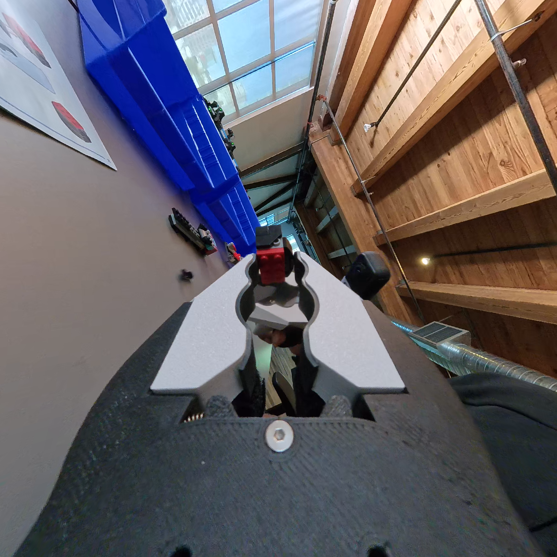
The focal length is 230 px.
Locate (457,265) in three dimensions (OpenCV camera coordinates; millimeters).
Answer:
(2712, -191, 3532)

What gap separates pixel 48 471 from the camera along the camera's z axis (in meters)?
0.08

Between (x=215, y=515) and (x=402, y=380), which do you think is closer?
(x=215, y=515)

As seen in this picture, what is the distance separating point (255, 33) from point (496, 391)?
411.7cm

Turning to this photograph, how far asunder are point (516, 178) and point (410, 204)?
1.68 m

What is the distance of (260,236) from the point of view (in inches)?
5.39

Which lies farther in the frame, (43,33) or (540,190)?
(540,190)

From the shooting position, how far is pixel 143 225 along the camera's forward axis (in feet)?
0.71

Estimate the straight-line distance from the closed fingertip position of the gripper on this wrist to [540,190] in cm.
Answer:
285.9

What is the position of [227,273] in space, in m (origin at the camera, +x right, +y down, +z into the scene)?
(-0.024, -0.002, 0.111)

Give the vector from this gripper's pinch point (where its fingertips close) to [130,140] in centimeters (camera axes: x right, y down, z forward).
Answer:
(-17.9, -15.2, 13.1)

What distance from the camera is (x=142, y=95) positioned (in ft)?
0.88

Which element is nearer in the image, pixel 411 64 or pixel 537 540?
pixel 537 540

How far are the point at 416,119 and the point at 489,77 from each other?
26.96 inches

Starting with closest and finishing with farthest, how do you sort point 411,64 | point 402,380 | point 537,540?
1. point 402,380
2. point 537,540
3. point 411,64

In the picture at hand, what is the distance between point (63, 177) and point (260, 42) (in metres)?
4.13

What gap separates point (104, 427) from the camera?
0.182 ft

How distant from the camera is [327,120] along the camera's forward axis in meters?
4.87

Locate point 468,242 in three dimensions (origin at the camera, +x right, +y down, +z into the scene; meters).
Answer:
(2.583, -0.494, 3.169)

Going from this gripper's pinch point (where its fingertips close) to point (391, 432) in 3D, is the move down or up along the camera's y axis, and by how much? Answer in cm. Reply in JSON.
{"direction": "down", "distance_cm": 5.0}

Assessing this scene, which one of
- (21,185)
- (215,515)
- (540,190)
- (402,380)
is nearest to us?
(215,515)

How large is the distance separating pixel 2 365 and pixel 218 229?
1.545 ft

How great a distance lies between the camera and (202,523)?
3.9 centimetres

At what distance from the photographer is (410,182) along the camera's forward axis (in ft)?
12.30

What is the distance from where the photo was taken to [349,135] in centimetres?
477.3

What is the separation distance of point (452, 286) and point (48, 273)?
15.124 feet

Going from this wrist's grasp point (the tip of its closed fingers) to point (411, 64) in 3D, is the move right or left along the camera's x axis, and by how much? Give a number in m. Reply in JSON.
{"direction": "right", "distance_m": 1.623}
